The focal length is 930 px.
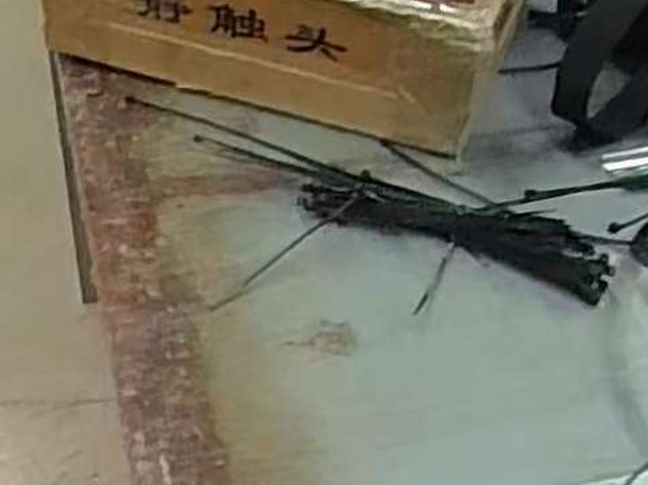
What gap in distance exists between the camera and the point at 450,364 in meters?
0.522

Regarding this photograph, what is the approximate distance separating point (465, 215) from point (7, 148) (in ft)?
4.477

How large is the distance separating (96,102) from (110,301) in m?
0.206

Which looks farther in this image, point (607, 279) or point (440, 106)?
point (440, 106)

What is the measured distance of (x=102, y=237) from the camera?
568 millimetres

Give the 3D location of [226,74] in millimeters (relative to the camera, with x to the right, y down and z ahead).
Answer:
(-73, -125, 688)

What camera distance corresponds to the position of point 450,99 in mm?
651

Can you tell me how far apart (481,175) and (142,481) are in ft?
1.099

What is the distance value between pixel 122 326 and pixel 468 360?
193mm

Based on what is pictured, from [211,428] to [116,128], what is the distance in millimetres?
273

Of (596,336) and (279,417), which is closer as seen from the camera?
(279,417)

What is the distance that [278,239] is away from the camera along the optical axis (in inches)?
22.66

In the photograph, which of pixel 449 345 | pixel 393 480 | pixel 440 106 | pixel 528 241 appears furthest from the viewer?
pixel 440 106

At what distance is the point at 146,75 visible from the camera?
70.8 cm

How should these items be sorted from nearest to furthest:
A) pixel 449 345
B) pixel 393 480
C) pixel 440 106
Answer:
pixel 393 480 → pixel 449 345 → pixel 440 106

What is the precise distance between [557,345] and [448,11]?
0.231 metres

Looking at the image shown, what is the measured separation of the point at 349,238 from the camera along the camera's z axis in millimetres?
589

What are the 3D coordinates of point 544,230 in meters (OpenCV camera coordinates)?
(0.132, -0.007, 0.589)

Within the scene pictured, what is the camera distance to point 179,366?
49.6 centimetres

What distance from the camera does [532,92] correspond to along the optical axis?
2.605 feet

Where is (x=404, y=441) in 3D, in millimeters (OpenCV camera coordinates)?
(40, 101, 481)

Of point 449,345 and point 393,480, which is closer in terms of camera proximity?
point 393,480

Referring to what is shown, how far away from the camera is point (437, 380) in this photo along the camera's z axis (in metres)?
0.512
